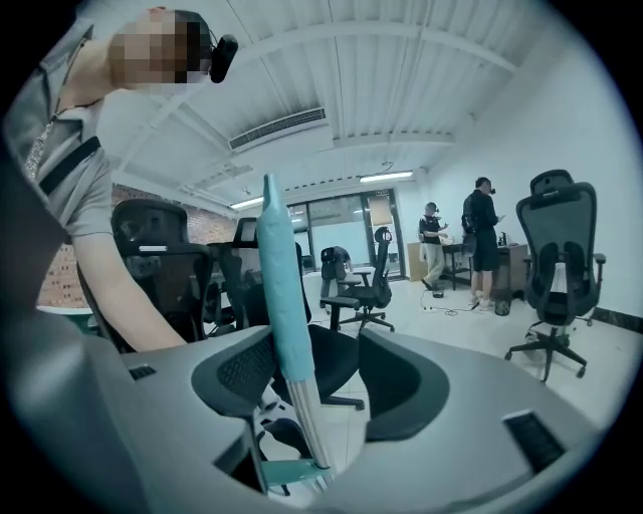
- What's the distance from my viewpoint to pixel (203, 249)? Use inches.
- About 21.6in
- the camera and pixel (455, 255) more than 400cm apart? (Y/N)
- N
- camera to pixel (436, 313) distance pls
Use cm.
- About 159.7cm
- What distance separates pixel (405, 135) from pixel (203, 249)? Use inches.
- About 130.2in
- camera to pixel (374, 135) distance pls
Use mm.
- About 2165mm
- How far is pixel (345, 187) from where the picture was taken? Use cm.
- About 392.2cm
